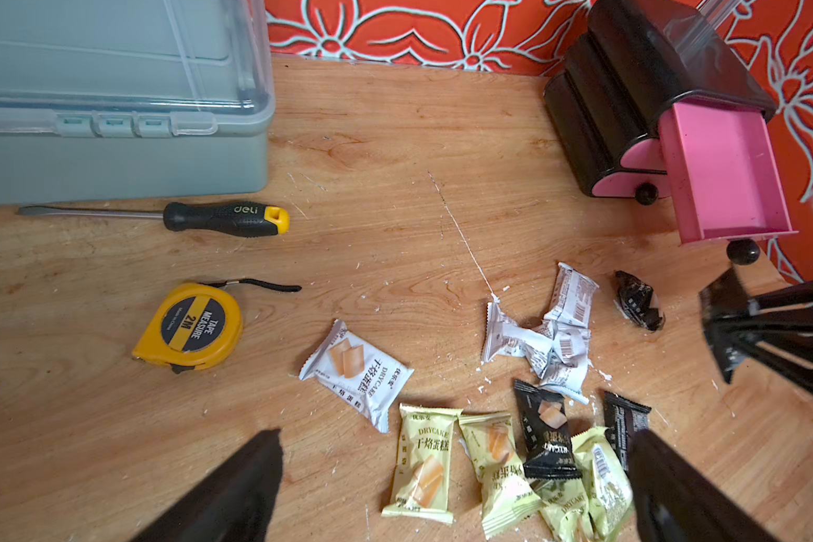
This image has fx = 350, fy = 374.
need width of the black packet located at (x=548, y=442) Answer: 4.2 centimetres.
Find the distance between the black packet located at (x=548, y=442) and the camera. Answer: 30.4 centimetres.
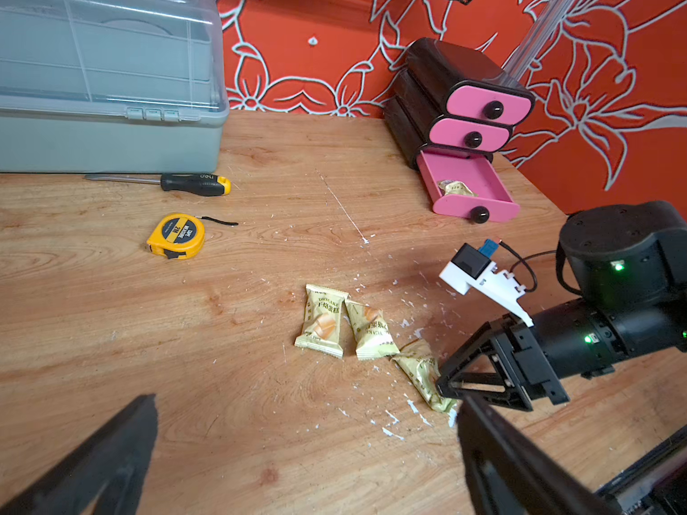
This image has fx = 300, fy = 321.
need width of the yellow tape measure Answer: 6.1 centimetres.
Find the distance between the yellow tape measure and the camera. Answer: 37.1 centimetres.
